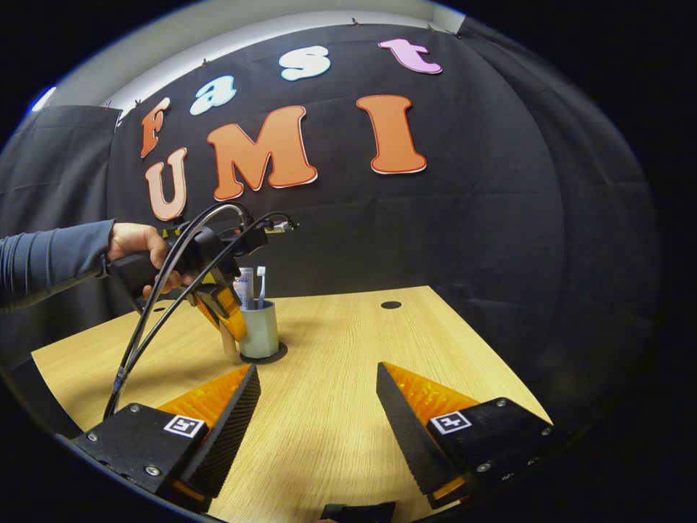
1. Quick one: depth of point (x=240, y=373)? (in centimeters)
12.1 cm
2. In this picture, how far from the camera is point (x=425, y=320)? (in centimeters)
45.9 cm
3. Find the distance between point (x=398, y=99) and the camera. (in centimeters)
52.9 cm
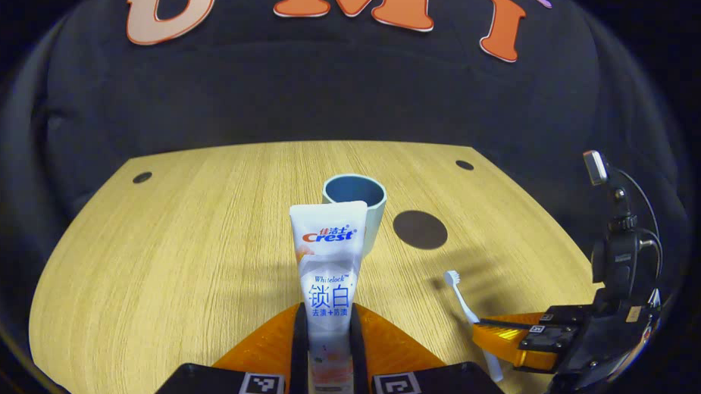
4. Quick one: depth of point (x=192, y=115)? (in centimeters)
39.5 cm
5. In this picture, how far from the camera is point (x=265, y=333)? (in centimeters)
10.2 cm
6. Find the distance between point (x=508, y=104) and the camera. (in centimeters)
52.2 cm
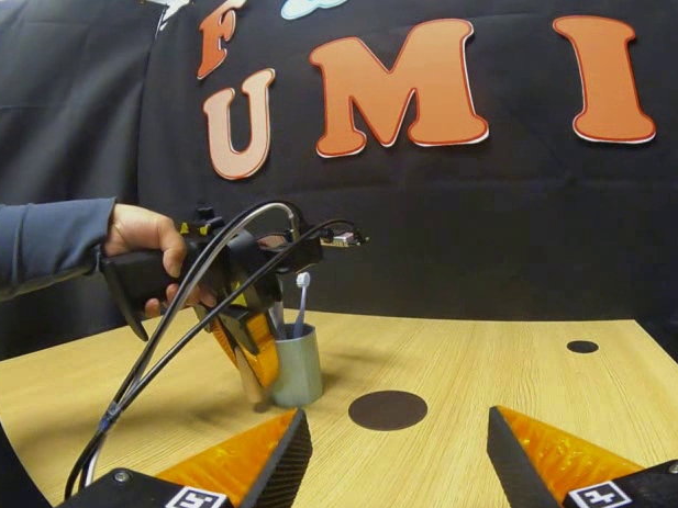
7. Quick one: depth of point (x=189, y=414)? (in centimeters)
36.3 cm
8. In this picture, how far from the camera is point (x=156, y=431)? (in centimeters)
31.6 cm
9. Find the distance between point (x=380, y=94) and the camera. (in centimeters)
63.1 cm
